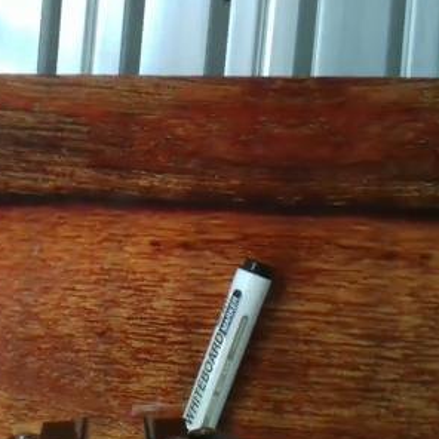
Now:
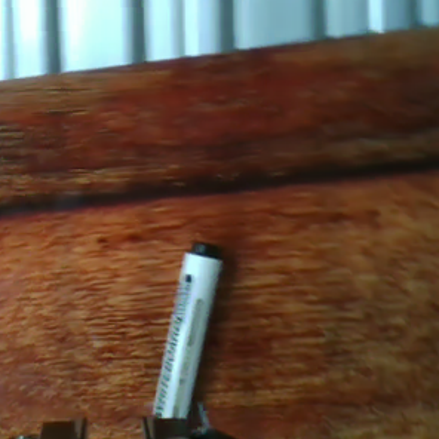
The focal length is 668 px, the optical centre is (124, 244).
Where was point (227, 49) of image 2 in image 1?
[303, 74]
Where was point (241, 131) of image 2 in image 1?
[306, 157]
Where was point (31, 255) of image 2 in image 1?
[83, 248]
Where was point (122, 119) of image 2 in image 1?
[191, 128]
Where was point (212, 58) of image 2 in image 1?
[287, 81]
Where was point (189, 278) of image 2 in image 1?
[238, 293]
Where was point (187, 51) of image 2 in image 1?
[263, 70]
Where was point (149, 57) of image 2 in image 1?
[224, 70]
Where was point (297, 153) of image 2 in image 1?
[358, 187]
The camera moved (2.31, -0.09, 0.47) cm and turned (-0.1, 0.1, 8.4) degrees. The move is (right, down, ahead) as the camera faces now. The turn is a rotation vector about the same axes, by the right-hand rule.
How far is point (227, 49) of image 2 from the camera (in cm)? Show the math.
In image 1: (303, 74)
Lens distortion: small
Corrected for the turn = (303, 74) rotated by (0.1, -0.1, -8.4) degrees = (275, 49)
Parallax in x = 275 − 227 = 48 px
Pixels from centre = 275 − 124 = 151 px
Depth = (focal length × move right − pixels from centre × move ahead) / parallax = (668 × 2.31 − 151 × 0.47) / 48 = (1543.08 − 70.97) / 48 = 1472.11 / 48 = 30.7 cm
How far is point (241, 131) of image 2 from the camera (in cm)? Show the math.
In image 1: (306, 157)
Lens distortion: small
Corrected for the turn = (306, 157) rotated by (0.1, -0.1, -8.4) degrees = (290, 130)
Parallax in x = 290 − 241 = 49 px
Pixels from centre = 290 − 124 = 166 px
Depth = (focal length × move right − pixels from centre × move ahead) / parallax = (668 × 2.31 − 166 × 0.47) / 49 = (1543.08 − 78.02) / 49 = 1465.06 / 49 = 29.9 cm
